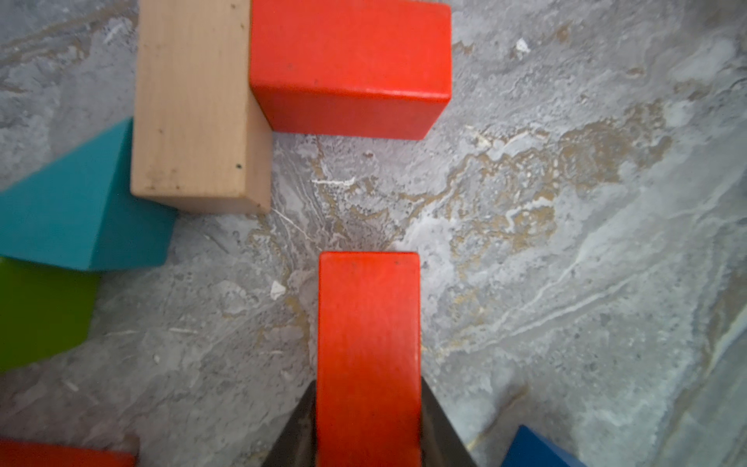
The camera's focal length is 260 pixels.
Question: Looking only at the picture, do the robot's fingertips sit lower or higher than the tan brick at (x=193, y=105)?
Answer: The robot's fingertips are lower in the picture.

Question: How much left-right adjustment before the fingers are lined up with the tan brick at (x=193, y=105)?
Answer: My estimate is 0.047 m to the left.

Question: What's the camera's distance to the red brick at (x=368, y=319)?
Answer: About 0.076 m from the camera.

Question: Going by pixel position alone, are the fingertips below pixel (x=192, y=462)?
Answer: No.

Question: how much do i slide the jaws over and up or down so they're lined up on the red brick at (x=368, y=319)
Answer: Slide 0.000 m to the right and 0.034 m up.

